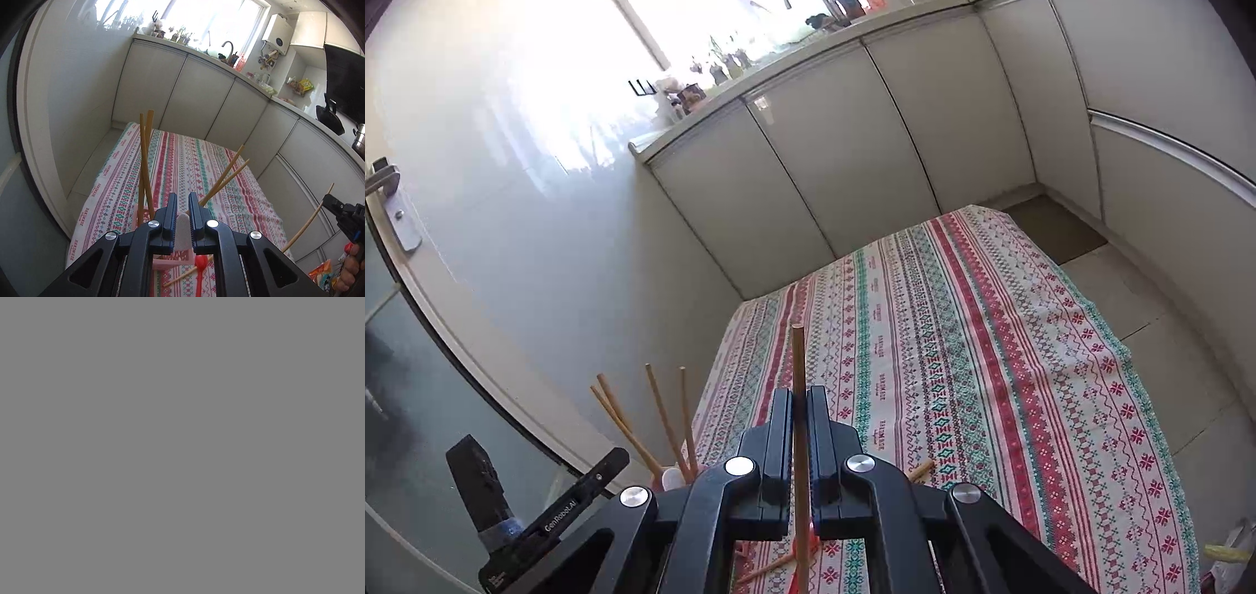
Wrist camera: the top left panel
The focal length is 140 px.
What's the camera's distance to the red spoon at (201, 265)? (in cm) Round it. about 21 centimetres
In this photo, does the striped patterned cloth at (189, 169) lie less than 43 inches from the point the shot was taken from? yep
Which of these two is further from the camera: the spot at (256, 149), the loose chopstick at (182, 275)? the spot at (256, 149)
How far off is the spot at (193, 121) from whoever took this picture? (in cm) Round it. about 109 centimetres
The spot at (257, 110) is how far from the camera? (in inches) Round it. about 42 inches
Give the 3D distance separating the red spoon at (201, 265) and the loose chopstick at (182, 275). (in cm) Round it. about 4 centimetres
